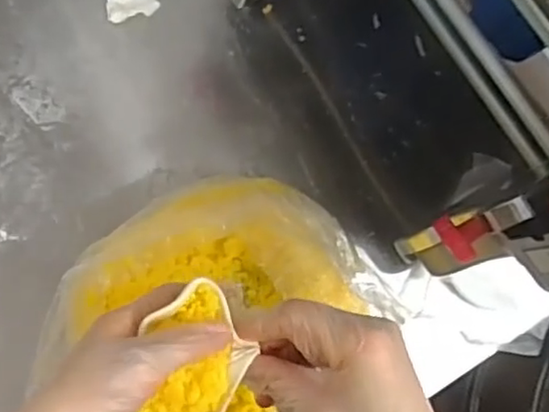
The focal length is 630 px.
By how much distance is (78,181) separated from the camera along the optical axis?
1.853 feet

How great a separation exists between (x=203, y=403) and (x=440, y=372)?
31.4cm

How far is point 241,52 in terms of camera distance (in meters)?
0.624

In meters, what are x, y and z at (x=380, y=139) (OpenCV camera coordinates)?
(0.094, -0.062, 0.637)

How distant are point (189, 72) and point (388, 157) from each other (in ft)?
0.674

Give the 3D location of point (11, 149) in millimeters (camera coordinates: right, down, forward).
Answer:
(-243, -53, 554)

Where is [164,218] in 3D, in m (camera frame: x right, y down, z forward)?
(-0.091, 0.011, 0.513)

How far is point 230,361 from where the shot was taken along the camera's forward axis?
0.355 metres

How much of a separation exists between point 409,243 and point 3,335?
365 mm

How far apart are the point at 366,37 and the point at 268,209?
10.73 inches

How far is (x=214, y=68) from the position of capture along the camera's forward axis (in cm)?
61.4

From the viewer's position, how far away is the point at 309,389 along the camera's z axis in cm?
33.6

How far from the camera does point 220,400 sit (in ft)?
1.176

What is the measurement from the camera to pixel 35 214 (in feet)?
1.803

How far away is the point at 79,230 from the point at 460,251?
12.34 inches

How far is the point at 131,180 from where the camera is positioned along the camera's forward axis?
578mm

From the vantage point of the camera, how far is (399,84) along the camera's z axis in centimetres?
64.7

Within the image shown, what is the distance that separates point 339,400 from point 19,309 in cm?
32.9
